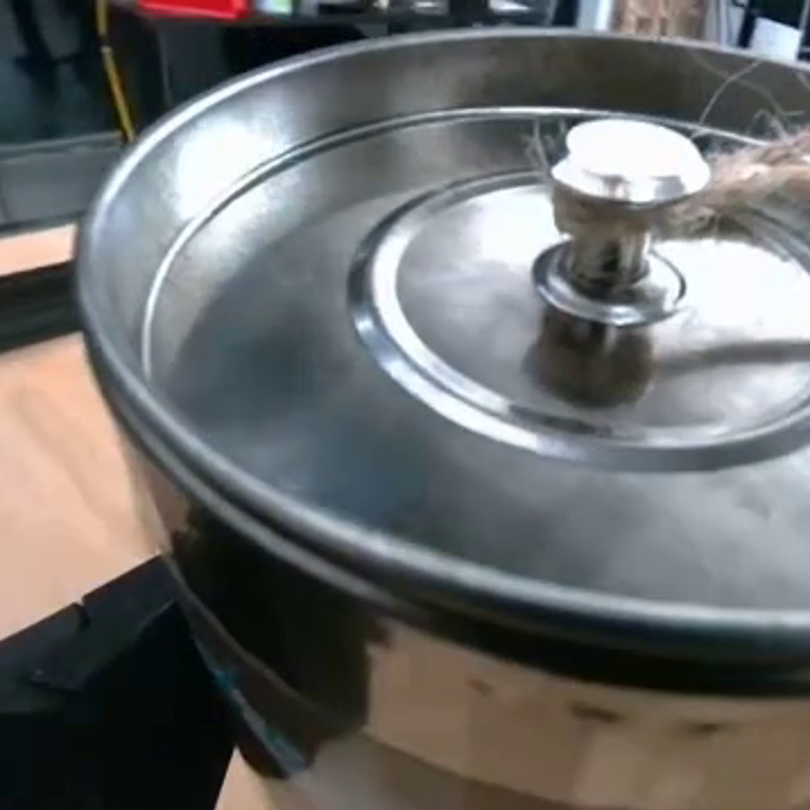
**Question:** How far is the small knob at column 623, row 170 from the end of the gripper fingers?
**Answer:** 53mm

